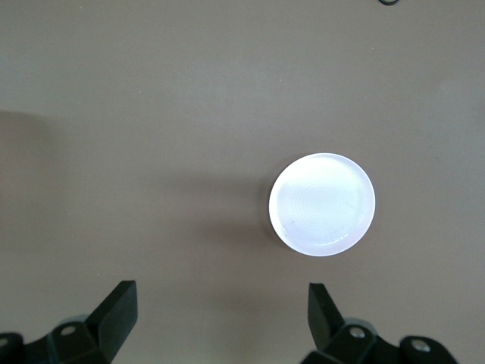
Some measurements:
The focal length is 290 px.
Measure how far the white plate at (322, 205) is from the gripper's fingertips. Give it in inches. Roughly is fine.
15 in.
